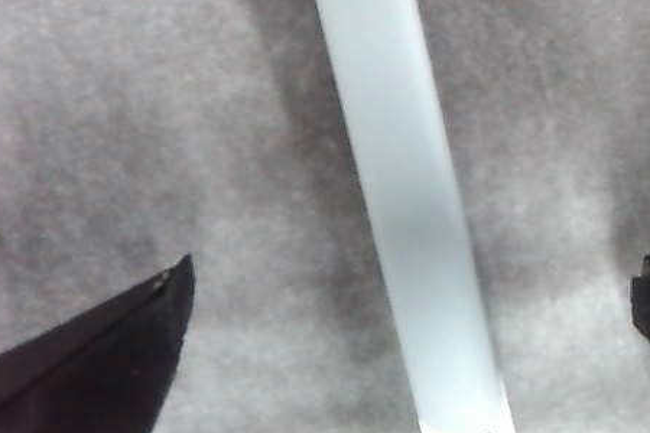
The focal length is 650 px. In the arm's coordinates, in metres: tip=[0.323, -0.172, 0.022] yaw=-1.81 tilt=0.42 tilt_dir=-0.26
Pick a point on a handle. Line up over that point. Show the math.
Handle: at (386, 149)
Spot straight below the gripper: (418, 280)
Gap right in the image ≈ -0.006 m
Gap up in the image ≈ 0.026 m
Image right, in the arm's axes = (cos(yaw), sin(yaw)) = (cos(-1.81), sin(-1.81)) = (-0.237, -0.972)
Image up, in the arm's axes = (-sin(yaw), cos(yaw)) = (0.972, -0.237)
Move = gap right * image right + gap up * image up = -0.006 * (-0.237, -0.972) + 0.026 * (0.972, -0.237) = (0.027, 0.000) m
Goal = tip + move = (0.323, -0.172) + (0.027, 0.000) = (0.350, -0.172) m
Distance to move = sqrt(0.027^2 + 0.000^2) = 0.027 m
Lined up before the move (within 0.02 m)? 0.027 >= 0.02, so no
